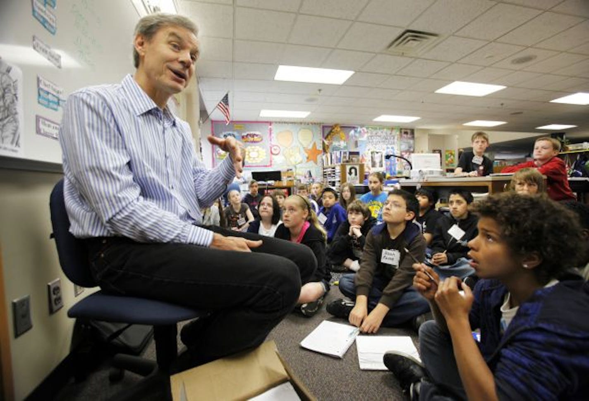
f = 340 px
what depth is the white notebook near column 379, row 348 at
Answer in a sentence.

From the viewpoint of this photo, the white notebook near column 379, row 348 is 1502 mm away.

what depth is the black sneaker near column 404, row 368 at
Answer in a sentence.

From the viewpoint of this photo, the black sneaker near column 404, row 368 is 1231 mm away.

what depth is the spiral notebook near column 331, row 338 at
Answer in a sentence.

From the viewpoint of this photo, the spiral notebook near column 331, row 338 is 1603 mm away.

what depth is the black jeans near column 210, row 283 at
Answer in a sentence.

From the viewpoint of this photo, the black jeans near column 210, row 283 is 873 mm away.

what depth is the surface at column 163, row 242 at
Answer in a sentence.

From the viewpoint of this photo, the surface at column 163, row 242 is 913 mm away.

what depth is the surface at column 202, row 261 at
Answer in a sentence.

From the viewpoint of this photo, the surface at column 202, row 261 is 882 mm away.

